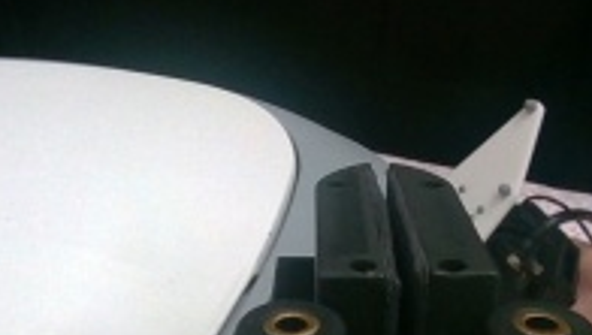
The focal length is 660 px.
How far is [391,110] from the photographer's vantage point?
1333 millimetres

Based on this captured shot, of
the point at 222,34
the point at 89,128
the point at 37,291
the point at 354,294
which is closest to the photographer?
the point at 354,294

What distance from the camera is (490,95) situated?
1.26m

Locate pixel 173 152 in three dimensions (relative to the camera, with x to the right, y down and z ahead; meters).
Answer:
(-0.031, -0.004, 0.168)

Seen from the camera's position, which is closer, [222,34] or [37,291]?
[37,291]

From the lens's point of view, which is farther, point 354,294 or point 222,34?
point 222,34

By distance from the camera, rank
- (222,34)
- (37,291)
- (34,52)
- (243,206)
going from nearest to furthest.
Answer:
(37,291) → (243,206) → (222,34) → (34,52)

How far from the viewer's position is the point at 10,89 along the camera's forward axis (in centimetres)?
19.7

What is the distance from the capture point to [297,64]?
1.34 m

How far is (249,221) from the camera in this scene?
0.15 m

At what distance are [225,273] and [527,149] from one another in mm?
252

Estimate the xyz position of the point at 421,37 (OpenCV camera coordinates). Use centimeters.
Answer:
(23.6, -24.2, 123.6)

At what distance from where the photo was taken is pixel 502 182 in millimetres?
347

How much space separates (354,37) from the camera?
127.3 cm

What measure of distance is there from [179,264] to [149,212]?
0.02 m

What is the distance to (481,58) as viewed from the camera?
122.7cm

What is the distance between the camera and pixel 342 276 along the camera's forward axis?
0.256 feet

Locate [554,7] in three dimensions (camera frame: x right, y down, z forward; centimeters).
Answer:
(45.2, -27.9, 114.5)

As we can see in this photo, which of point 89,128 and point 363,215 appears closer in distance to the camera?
point 363,215

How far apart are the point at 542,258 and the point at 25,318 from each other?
1.020 ft

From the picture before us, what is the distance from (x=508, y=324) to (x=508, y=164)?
29.1 cm

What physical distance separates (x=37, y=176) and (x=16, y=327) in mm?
49

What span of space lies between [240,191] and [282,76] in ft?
4.01
